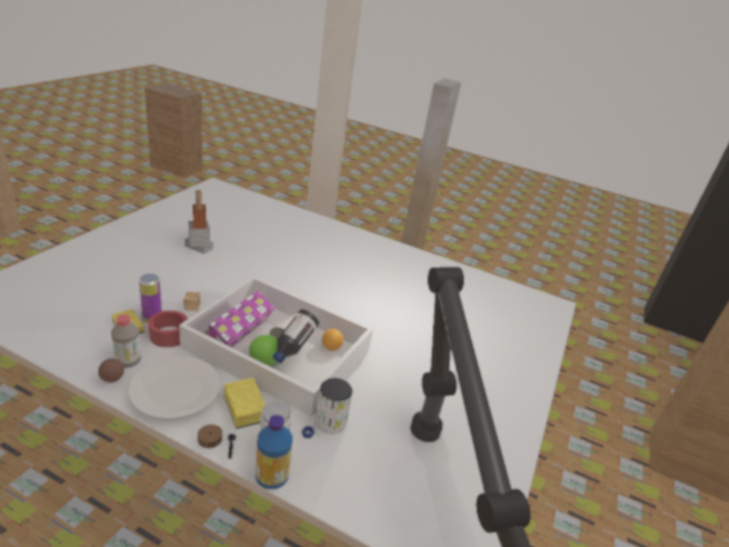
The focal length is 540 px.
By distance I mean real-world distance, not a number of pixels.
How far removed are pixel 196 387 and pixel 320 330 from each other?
0.39 metres

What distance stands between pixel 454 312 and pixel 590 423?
1.65 m

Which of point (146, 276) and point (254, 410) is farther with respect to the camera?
point (146, 276)

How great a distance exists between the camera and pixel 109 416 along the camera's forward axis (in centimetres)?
203.5

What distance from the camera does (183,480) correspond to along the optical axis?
6.072 feet

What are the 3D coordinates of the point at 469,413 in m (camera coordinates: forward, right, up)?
(0.927, 0.178, -0.239)

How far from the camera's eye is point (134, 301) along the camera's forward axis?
1.53m

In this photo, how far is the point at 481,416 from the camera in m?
0.91

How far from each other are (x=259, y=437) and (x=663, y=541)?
1.67 m

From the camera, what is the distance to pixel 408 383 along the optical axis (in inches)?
55.35

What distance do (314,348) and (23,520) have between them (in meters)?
1.09

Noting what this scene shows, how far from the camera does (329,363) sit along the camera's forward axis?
142.4 centimetres

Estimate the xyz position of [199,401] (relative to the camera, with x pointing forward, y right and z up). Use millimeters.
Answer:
(1236, -379, -295)

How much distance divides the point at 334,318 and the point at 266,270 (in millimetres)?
385

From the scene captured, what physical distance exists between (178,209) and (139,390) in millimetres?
964

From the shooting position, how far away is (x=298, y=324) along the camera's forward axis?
52.78 inches

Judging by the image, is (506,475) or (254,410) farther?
(254,410)

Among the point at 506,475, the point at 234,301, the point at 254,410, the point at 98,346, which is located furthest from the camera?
the point at 234,301

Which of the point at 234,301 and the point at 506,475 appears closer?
the point at 506,475

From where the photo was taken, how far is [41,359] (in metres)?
1.29

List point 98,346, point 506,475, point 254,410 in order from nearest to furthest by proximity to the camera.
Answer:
point 506,475 → point 254,410 → point 98,346

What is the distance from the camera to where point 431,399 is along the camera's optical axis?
1196 mm

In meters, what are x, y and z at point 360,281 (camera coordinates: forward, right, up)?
(1.790, -0.013, -0.028)
